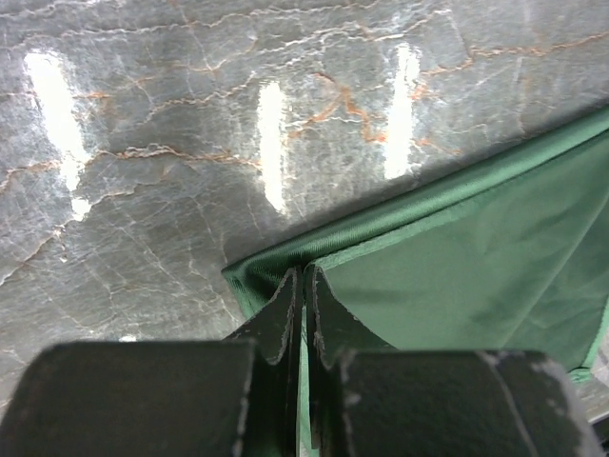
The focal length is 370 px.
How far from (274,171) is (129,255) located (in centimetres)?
5.7

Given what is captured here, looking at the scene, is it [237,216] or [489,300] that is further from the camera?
[489,300]

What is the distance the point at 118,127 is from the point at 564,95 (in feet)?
0.59

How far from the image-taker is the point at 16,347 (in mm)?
125

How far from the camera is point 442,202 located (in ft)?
0.54

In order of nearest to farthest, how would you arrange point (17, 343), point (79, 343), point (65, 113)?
point (79, 343), point (65, 113), point (17, 343)

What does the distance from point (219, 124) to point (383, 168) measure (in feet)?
0.21

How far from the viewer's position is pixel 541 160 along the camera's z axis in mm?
174

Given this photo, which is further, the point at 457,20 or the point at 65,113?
the point at 457,20

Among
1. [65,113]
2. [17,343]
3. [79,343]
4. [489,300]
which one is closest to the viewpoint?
[79,343]

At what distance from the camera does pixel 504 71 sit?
0.15 metres

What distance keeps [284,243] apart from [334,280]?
37 mm

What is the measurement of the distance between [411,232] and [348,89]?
7.4 cm

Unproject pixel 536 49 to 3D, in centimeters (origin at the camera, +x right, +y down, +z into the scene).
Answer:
(9.0, -7.2, 14.7)

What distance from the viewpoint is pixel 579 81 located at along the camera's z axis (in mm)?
163

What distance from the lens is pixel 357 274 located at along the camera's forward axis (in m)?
0.17

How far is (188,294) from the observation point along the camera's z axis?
0.14m

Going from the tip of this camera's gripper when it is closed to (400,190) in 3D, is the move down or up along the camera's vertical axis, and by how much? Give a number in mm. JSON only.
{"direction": "up", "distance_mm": 35}

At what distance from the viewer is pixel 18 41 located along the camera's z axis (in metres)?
0.09

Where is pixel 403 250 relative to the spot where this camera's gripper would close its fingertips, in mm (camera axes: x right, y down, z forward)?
(46, -9, 28)

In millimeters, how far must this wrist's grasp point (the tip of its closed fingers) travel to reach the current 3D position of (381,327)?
74

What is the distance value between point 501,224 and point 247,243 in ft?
0.44

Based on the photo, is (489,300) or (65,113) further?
(489,300)

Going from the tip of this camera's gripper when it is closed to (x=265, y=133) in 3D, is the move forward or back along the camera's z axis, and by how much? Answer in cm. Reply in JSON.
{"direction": "back", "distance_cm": 2.6}

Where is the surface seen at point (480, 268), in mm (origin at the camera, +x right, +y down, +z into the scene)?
(94, 21, 205)

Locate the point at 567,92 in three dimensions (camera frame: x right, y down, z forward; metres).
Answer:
(0.115, -0.061, 0.164)

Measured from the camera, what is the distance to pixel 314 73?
0.12 metres
